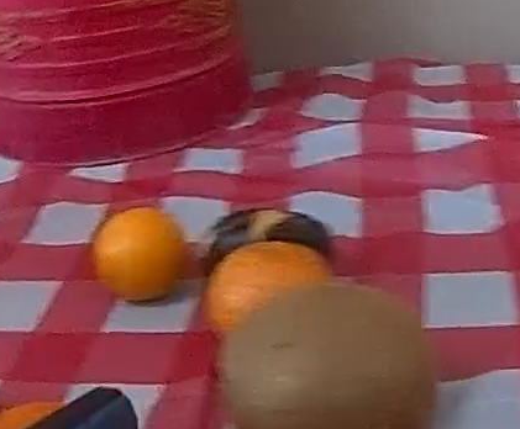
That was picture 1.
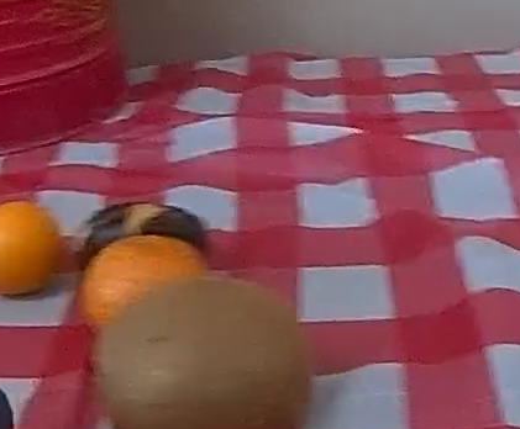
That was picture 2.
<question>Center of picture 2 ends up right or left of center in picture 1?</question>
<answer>right</answer>
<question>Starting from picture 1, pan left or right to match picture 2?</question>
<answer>right</answer>
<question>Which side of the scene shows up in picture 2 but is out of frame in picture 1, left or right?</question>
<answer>right</answer>
